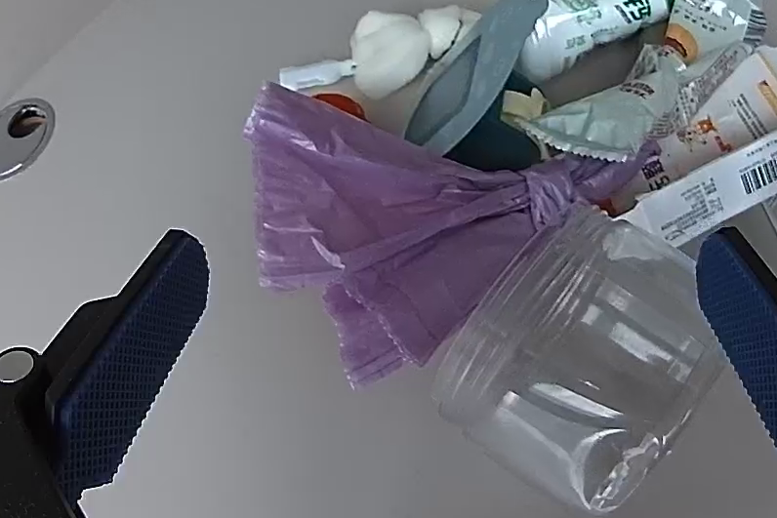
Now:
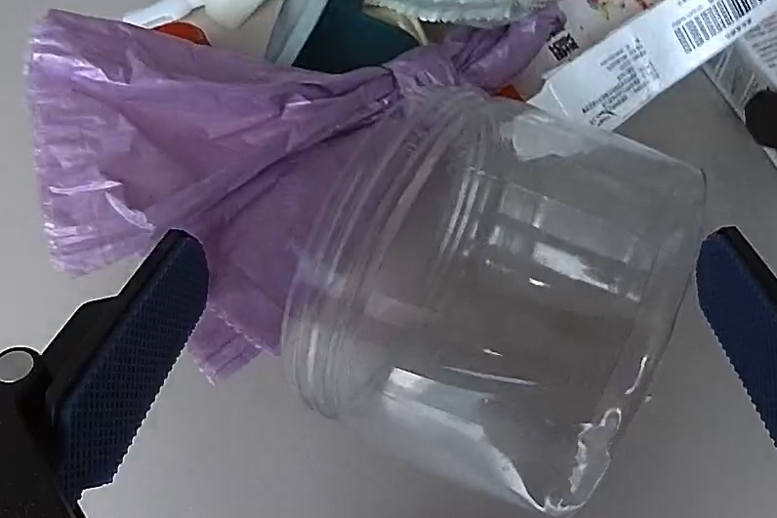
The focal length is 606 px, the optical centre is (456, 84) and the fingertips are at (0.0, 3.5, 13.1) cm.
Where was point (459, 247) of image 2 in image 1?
[561, 317]
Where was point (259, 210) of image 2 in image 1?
[421, 264]
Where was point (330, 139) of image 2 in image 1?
[474, 221]
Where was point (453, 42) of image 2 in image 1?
[573, 161]
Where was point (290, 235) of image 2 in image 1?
[444, 287]
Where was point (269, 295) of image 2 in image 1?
[427, 328]
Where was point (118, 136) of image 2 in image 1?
[321, 194]
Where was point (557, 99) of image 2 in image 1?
[644, 217]
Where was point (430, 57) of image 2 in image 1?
[555, 171]
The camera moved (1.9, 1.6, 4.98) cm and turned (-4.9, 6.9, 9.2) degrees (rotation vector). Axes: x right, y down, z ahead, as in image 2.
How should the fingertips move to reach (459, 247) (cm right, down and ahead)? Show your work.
In image 1: (561, 317)
Lens distortion: too large to triangulate
Estimated depth: about 10.1 cm
Right of the camera = (x - centre x) * depth / focal length = (459 - 456) * 10.1 / 606 = 0.0 cm
Down from the camera = (y - centre y) * depth / focal length = (247 - 84) * 10.1 / 606 = 2.7 cm
From the fingertips = (right, down, depth) - fingertips = (0.0, 2.7, 10.1) - (0.0, 3.5, 13.1) = (0.0, -0.8, -3.0) cm
Between the fingers? maybe
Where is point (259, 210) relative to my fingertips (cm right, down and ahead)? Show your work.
In image 1: (421, 264)
Lens distortion: too large to triangulate
Estimated depth: about 12.2 cm
Right of the camera: about -4.2 cm
Down from the camera: about 2.7 cm
From the fingertips = (right, down, depth) - fingertips = (-4.2, 2.7, 12.2) - (0.0, 3.5, 13.1) = (-4.2, -0.8, -0.9) cm
Between the fingers? maybe
